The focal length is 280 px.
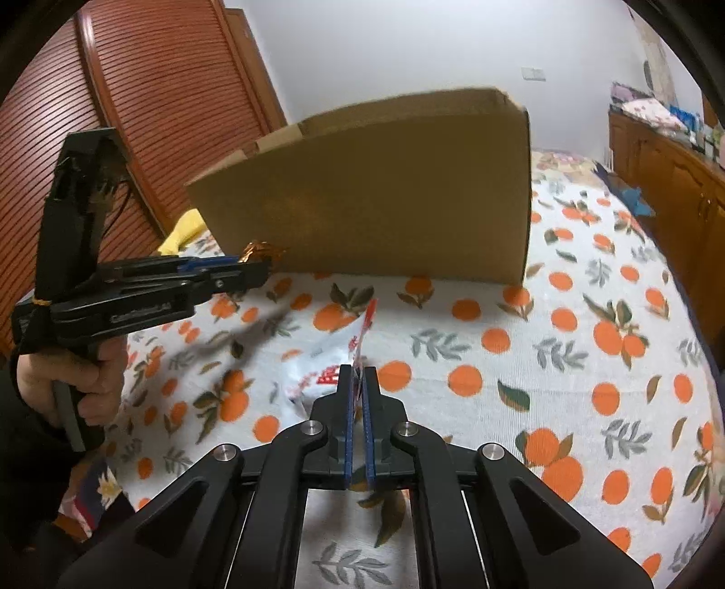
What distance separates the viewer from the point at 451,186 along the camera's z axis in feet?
0.49

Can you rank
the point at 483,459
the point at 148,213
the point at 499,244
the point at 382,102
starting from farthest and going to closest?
the point at 148,213
the point at 382,102
the point at 499,244
the point at 483,459

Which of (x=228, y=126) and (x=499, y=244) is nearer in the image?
(x=499, y=244)

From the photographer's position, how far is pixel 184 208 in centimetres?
81.1

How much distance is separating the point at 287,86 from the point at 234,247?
2199 mm

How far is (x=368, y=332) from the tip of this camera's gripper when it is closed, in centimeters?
6.4

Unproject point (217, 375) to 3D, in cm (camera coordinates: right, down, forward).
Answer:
(-11.0, 6.1, 20.0)

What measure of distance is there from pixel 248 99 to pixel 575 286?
139.0 centimetres

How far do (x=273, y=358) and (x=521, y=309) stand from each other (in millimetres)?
180

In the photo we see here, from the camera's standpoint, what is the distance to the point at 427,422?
0.438ft

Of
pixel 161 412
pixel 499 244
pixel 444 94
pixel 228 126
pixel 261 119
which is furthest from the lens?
pixel 261 119

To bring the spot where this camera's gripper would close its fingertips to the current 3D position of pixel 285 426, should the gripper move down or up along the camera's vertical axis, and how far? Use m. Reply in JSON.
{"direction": "down", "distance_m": 0.040}

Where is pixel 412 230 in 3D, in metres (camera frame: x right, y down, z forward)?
(0.039, -0.048, 0.185)

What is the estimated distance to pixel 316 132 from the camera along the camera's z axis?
1.233ft

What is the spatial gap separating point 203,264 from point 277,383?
100 millimetres

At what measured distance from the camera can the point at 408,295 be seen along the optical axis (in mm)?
206

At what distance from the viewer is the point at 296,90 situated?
5.596 feet

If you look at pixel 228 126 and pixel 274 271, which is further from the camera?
pixel 228 126

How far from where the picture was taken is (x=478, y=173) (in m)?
0.14

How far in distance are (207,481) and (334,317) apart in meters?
0.16

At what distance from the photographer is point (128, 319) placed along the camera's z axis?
0.10 metres

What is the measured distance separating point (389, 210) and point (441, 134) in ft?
0.21

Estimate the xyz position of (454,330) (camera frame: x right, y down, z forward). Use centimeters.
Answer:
(6.4, 1.9, 17.1)

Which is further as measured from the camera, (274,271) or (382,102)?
(382,102)

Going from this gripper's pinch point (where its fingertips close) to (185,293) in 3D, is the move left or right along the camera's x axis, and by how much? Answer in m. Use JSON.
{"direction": "left", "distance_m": 0.086}

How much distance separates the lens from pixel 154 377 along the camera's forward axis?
0.723 feet

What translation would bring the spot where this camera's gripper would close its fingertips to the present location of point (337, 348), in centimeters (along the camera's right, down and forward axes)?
(-1.1, -0.9, 2.6)
